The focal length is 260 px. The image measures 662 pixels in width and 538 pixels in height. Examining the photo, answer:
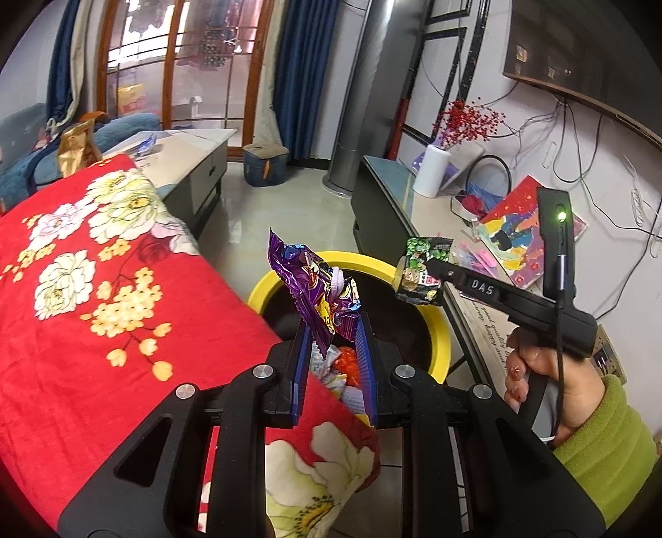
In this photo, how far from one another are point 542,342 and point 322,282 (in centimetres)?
17.0

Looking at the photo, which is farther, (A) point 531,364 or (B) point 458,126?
(B) point 458,126

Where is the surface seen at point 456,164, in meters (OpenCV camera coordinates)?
(0.550, -0.432, 0.955)

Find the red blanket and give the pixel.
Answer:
(104,290)

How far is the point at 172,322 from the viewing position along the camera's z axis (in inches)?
7.53

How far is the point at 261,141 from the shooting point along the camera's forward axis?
1.732m

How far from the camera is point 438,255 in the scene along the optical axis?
0.827ft

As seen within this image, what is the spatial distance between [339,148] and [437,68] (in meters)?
0.878

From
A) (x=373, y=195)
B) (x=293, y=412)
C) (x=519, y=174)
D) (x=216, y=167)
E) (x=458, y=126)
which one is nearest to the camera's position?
(x=293, y=412)

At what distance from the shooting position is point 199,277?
23.9 cm

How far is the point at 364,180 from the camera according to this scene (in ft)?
3.716

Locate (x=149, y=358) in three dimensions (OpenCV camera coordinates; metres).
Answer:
(-0.148, 0.077, 0.158)

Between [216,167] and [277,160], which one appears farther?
[277,160]

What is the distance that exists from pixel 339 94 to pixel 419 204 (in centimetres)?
140.0

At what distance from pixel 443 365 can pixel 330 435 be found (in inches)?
7.55

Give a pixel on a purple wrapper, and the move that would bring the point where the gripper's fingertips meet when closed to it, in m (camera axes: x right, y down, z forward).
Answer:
(319,286), offset (-0.005, -0.025, -0.017)

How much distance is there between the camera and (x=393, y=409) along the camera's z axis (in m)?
0.063

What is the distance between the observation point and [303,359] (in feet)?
0.282

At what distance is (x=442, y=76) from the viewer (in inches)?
42.24
